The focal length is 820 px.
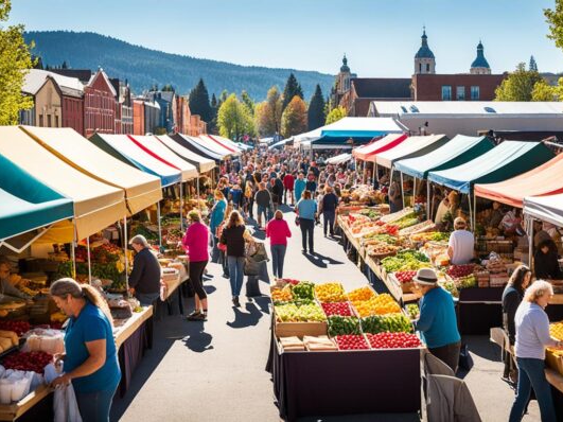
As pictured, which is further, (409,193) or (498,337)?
(409,193)

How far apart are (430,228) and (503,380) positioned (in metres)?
8.28

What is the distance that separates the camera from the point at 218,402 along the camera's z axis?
9238 mm

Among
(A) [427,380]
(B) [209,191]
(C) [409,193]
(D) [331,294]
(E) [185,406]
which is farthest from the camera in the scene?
(B) [209,191]

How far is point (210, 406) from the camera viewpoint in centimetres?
908

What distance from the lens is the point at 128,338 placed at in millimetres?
10160

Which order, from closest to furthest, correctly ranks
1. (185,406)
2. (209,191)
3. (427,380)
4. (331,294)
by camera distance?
(427,380), (185,406), (331,294), (209,191)

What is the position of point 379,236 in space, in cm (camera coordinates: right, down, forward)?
(214, 57, 1788)

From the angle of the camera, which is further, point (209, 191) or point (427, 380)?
point (209, 191)

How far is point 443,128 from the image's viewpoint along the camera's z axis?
48934 millimetres

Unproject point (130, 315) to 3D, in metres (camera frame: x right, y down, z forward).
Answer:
(-1.94, 1.34, 10.63)

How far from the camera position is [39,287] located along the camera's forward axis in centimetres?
1139

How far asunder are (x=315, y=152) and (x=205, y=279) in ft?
187

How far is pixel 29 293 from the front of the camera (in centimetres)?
1072

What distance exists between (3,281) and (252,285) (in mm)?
6078

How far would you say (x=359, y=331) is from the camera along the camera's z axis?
944cm

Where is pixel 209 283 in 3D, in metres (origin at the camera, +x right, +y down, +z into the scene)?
(-1.50, 1.52, 17.18)

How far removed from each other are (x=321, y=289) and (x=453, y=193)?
6732mm

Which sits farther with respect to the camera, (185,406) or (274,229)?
(274,229)

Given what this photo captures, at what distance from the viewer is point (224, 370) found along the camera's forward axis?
416 inches

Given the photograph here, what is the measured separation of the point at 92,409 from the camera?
657 centimetres

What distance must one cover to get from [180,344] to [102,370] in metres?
5.58

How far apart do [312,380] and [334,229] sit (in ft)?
58.5
